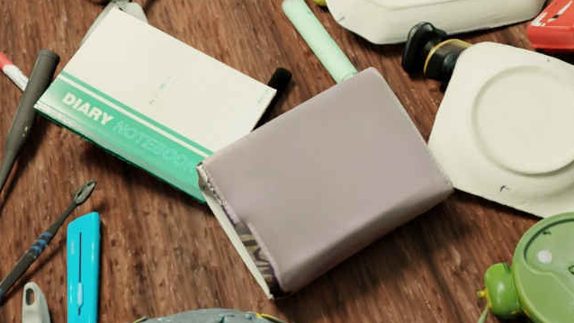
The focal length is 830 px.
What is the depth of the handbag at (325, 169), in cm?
77.4
